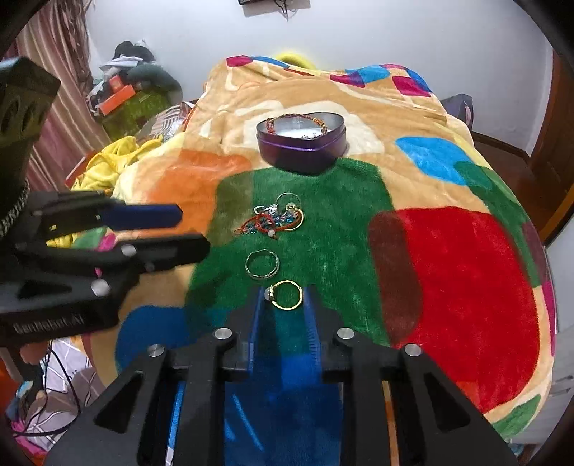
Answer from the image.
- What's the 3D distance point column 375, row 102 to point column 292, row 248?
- 314 mm
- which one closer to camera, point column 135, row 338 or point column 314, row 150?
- point column 135, row 338
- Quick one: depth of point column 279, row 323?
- 115 mm
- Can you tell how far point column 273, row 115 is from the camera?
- 317 mm
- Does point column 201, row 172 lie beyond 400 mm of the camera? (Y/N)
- N
